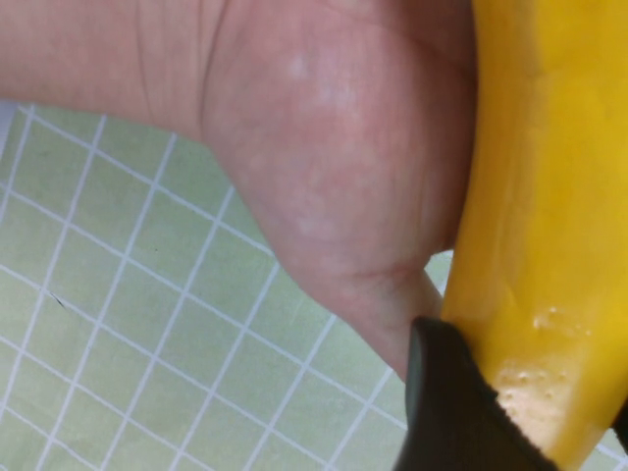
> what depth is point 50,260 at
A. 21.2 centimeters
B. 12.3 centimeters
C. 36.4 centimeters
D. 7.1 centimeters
C.
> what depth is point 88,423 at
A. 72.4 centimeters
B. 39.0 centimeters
B.
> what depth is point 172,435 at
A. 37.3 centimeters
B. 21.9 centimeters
A.
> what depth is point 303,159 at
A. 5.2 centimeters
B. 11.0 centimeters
B.
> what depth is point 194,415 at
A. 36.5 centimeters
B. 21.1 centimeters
A.
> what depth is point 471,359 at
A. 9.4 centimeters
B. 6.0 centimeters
A.
